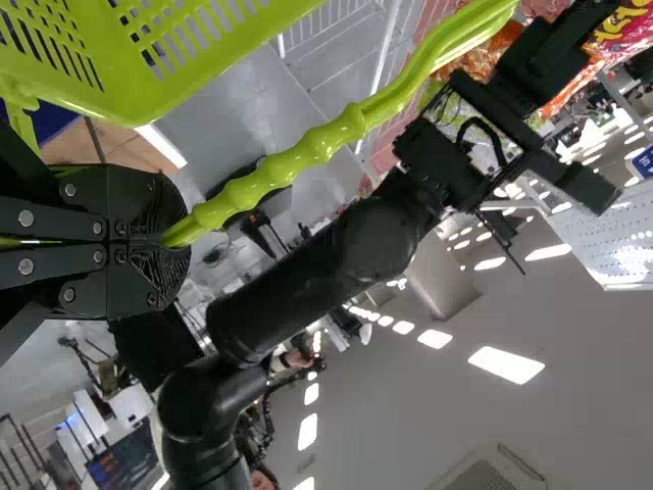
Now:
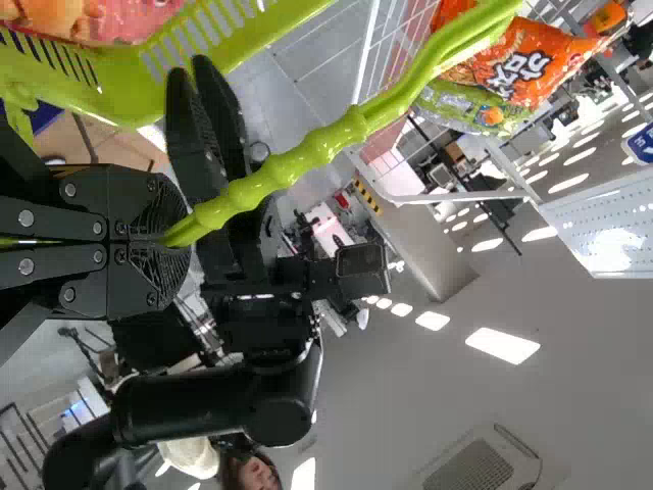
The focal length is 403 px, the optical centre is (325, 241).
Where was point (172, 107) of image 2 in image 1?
moved
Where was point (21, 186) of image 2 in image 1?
on the gripper
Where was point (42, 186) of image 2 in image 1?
on the gripper
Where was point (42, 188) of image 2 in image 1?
on the gripper
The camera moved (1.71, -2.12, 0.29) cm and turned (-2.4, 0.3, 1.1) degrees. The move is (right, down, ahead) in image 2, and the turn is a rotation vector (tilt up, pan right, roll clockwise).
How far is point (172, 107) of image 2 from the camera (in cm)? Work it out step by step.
Same point in image 1: it moved, so can't triangulate
Depth ≈ 21.0 cm
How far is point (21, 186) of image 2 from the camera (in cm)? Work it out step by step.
Same point in image 1: it moves with the camera, so can't triangulate
Depth ≈ 12.4 cm
